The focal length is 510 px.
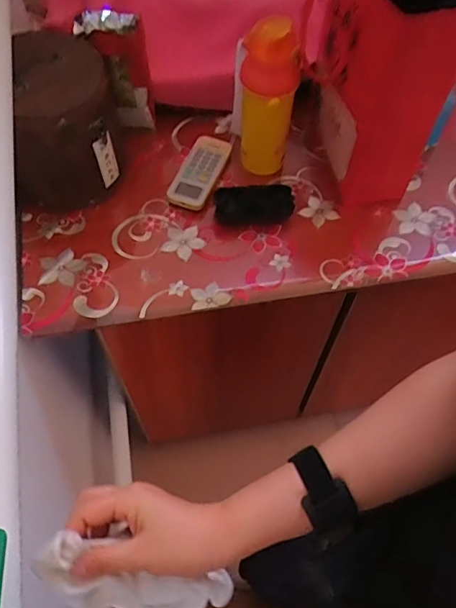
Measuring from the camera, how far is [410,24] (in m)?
0.514

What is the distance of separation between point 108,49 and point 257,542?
66.8 centimetres

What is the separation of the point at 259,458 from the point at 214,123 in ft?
2.934

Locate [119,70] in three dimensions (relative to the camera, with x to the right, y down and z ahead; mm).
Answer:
(-147, -314, 726)

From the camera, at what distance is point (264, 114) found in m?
0.705

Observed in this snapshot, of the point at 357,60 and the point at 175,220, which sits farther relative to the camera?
the point at 175,220

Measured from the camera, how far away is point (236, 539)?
35.5 cm

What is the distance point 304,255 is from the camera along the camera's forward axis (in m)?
0.711

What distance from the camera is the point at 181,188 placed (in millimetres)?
749

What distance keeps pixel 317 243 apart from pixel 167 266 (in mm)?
213

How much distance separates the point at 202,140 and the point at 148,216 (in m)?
0.151

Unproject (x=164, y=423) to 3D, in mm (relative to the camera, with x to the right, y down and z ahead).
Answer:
(-147, 278, 1163)

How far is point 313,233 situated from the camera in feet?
2.402

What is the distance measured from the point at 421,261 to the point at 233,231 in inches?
10.65

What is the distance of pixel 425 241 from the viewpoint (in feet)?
2.375

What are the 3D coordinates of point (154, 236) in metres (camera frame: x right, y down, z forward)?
(-0.103, -0.093, 0.731)

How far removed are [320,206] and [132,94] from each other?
31.7 centimetres

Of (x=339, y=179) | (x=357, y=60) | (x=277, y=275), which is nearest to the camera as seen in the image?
(x=357, y=60)

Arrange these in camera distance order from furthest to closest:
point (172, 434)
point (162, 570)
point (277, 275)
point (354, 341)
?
point (172, 434)
point (354, 341)
point (277, 275)
point (162, 570)

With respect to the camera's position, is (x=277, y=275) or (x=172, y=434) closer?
(x=277, y=275)

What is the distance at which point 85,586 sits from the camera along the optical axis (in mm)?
348

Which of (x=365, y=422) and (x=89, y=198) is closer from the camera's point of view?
(x=365, y=422)

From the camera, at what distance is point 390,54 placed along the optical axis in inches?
21.96
